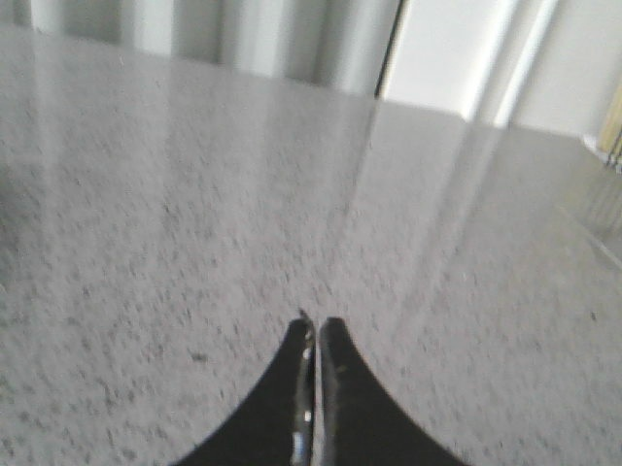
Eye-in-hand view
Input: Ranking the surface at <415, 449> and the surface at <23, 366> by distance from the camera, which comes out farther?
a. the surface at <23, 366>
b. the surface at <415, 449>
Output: a
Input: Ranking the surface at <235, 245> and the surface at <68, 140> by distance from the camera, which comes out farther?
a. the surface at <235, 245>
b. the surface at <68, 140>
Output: b
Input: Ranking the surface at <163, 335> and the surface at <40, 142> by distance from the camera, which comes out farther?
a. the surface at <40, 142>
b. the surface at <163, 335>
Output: a
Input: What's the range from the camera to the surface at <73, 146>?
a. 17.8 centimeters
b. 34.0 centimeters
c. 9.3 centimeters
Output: b
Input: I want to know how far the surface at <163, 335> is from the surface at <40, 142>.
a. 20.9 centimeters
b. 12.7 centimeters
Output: a
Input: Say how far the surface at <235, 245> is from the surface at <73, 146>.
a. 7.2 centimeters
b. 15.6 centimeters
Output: b
